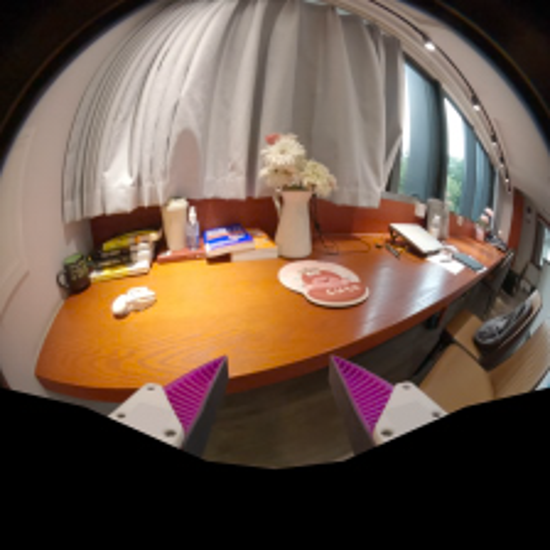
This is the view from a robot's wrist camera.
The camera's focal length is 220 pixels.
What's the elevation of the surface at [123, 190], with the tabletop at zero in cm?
25.0
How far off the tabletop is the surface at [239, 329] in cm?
0.0
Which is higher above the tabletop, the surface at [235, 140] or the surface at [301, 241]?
surface at [235, 140]
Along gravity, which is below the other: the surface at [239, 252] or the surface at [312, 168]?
surface at [239, 252]
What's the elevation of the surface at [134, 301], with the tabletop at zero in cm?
2.0
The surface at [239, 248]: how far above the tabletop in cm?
4.5
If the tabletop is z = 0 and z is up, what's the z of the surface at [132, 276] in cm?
0.0
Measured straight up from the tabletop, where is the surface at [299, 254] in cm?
1.6
